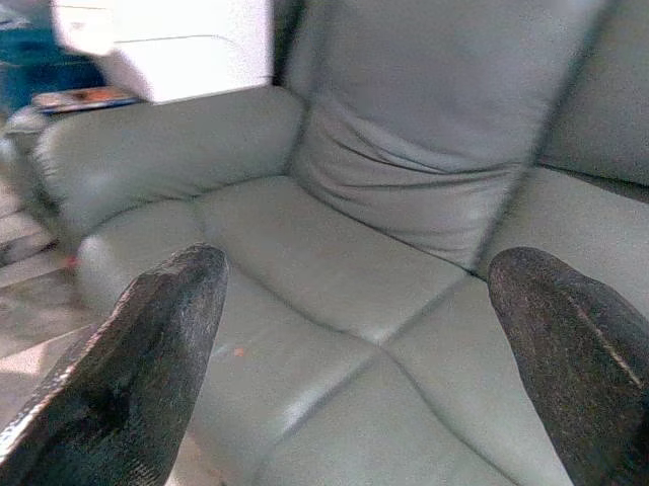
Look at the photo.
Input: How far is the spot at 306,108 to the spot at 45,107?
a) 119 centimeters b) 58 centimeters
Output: b
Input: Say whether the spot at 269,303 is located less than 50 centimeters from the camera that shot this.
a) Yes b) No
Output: b
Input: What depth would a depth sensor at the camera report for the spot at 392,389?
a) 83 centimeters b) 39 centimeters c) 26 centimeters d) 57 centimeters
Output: d
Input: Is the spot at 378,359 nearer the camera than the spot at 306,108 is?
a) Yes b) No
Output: a
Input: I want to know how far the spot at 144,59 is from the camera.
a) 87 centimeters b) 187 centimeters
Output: a
